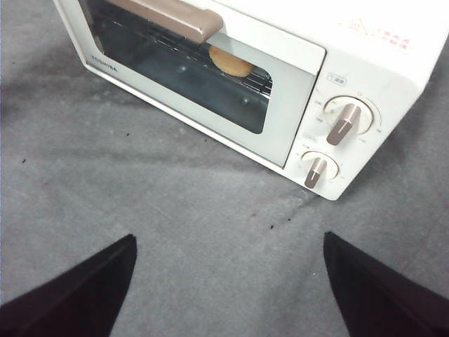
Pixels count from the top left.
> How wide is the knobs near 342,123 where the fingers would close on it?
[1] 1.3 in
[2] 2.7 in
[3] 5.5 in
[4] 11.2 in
1
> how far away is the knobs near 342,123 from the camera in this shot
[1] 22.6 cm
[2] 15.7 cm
1
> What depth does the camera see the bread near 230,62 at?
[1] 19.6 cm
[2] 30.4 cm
2
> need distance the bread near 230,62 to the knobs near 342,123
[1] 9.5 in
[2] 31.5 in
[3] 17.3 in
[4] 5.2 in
4
